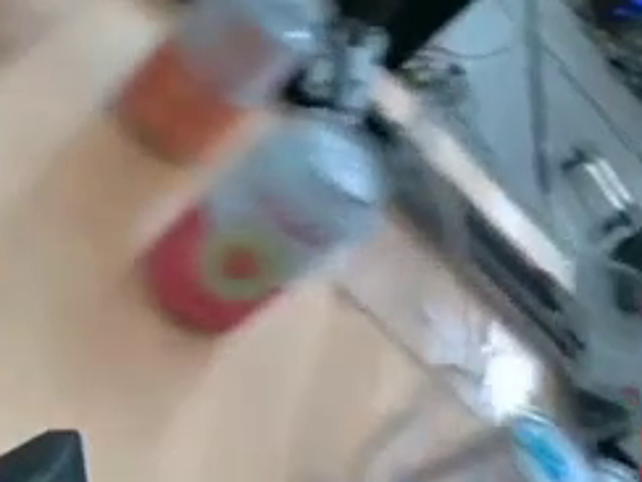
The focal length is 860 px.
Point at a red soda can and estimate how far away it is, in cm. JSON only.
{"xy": [288, 209], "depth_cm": 38.5}
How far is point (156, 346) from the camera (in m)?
0.433
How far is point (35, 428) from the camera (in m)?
0.359
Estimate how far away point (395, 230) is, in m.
0.676
